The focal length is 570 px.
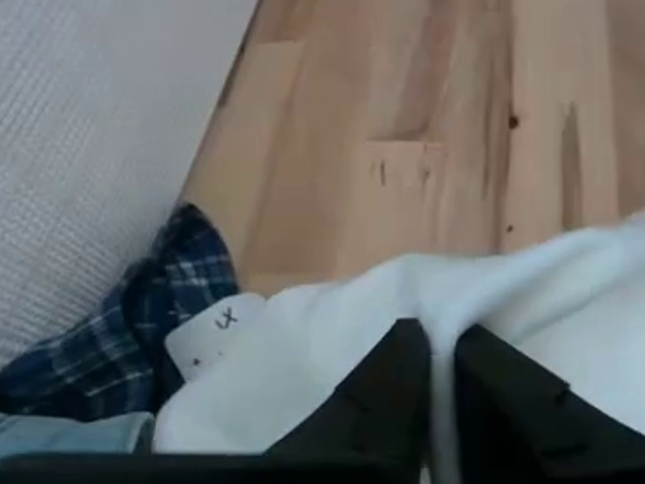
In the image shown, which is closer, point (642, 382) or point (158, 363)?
point (642, 382)

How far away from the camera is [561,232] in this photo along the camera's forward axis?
0.26 meters

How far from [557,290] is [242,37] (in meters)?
0.31

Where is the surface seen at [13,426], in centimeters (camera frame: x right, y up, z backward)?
(-8.0, -4.8, -15.4)

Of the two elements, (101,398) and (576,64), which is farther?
(576,64)

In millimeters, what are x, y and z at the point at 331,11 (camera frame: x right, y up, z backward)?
(7, 151, -378)

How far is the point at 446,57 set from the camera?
13.08 inches

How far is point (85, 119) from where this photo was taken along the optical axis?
9.80 inches

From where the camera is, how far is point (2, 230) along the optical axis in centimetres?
21.4

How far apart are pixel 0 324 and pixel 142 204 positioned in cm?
9.2

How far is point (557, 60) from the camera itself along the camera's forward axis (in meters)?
0.31

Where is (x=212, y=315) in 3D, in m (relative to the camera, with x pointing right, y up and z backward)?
(-0.047, -0.032, -0.255)

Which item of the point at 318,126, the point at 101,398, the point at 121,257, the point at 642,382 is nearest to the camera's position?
the point at 642,382

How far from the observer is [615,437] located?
0.194ft

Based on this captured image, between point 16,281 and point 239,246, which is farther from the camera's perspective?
point 239,246

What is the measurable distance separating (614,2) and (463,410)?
12.78 inches

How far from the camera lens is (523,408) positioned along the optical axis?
0.219ft

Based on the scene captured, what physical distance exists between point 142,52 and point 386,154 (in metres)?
0.13

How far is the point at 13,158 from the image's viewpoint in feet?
0.71

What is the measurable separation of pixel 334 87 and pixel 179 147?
97 millimetres

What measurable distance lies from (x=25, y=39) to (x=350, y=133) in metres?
0.16

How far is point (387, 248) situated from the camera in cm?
27.8

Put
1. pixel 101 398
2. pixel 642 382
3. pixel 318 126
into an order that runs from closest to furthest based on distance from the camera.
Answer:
pixel 642 382 → pixel 101 398 → pixel 318 126
